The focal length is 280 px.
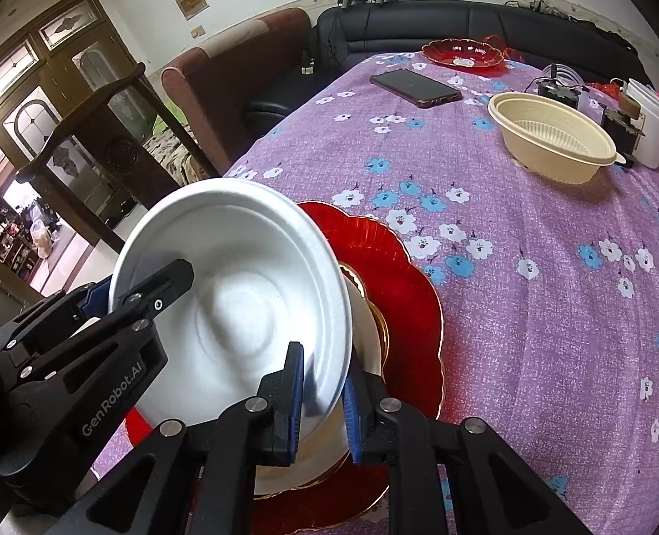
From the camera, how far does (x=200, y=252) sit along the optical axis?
14.8cm

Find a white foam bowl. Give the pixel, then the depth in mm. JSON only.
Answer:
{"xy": [239, 282], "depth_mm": 155}

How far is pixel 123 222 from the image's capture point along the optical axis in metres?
2.109

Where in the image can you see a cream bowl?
(553, 134)

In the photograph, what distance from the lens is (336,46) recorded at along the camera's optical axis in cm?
113.3

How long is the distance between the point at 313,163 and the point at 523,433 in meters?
0.296

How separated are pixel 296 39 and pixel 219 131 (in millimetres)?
754

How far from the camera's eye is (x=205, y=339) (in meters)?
0.153

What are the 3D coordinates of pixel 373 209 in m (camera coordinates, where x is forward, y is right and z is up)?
(0.229, 0.037, 0.048)

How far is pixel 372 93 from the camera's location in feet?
1.192

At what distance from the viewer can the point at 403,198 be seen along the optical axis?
22.8 cm

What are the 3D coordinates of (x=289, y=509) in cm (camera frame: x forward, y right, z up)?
(9.3, -1.7, -11.3)

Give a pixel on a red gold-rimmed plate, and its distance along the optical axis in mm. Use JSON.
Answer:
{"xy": [393, 273], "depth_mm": 146}

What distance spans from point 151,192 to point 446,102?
2.230 feet

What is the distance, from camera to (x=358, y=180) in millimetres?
255

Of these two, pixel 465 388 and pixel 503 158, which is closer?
pixel 465 388

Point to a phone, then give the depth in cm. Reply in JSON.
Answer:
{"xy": [416, 86], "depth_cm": 34.5}

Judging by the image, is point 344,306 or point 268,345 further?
point 268,345

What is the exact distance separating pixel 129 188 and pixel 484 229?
2.394ft

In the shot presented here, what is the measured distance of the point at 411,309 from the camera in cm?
13.2

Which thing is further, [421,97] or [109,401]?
[421,97]
